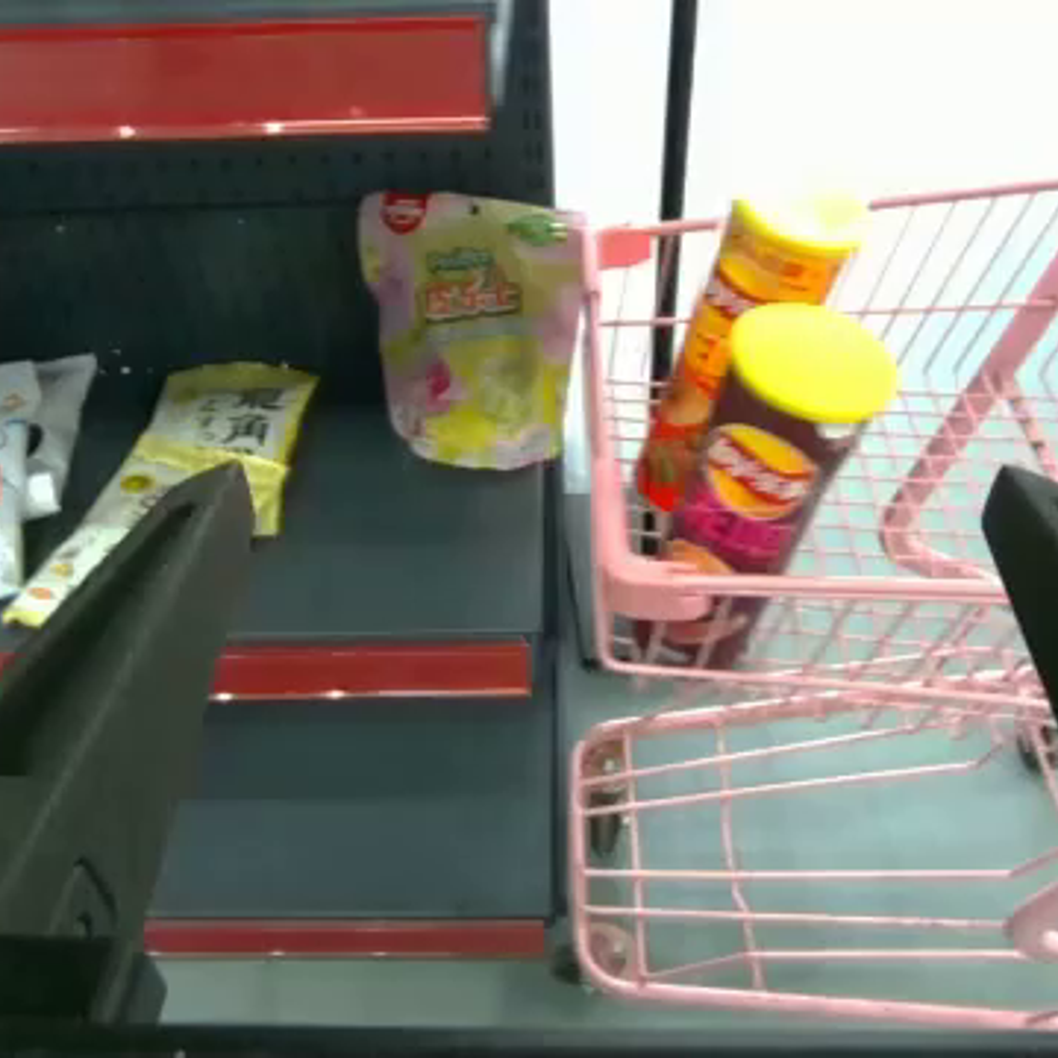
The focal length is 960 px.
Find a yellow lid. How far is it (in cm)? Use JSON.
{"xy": [815, 221], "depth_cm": 46.5}
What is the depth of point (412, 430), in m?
0.773
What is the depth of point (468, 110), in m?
0.368
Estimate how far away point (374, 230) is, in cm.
70.6
